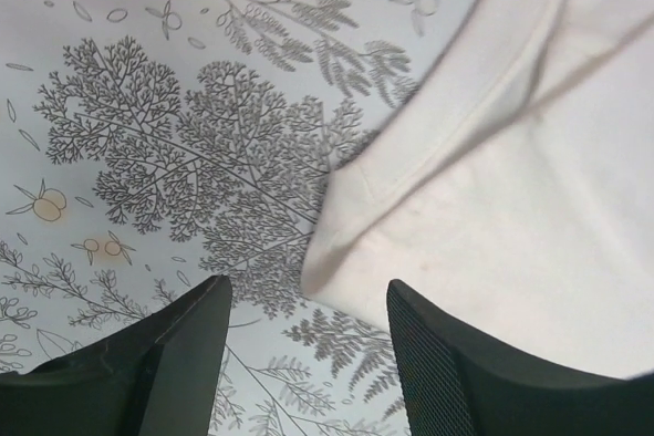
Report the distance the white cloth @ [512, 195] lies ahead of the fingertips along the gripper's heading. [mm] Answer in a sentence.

Measured along the approach axis, the fingertips are short of the white cloth @ [512, 195] by 61 mm.

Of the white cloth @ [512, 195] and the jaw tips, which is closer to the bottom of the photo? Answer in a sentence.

The jaw tips are nearer the bottom of the photo than the white cloth @ [512, 195].

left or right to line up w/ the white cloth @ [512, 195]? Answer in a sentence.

To grasp the white cloth @ [512, 195], the jaws have to slide right.

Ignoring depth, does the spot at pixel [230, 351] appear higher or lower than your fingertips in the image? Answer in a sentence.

The spot at pixel [230, 351] is lower in the image.

